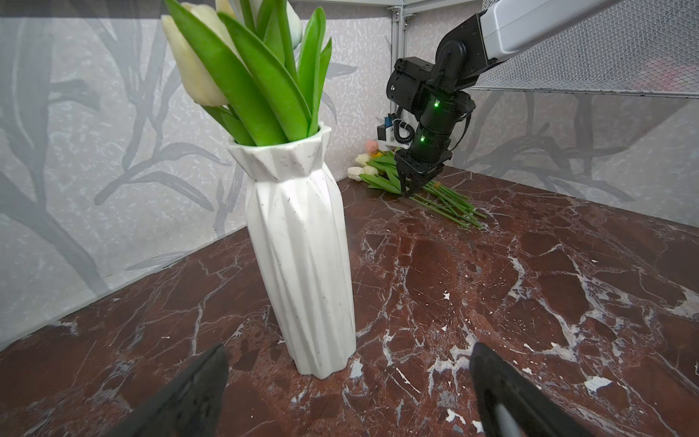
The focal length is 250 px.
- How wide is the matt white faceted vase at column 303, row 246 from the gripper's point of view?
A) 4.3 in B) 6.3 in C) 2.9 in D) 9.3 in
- C) 2.9 in
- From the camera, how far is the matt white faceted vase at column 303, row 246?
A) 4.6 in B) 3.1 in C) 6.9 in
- C) 6.9 in
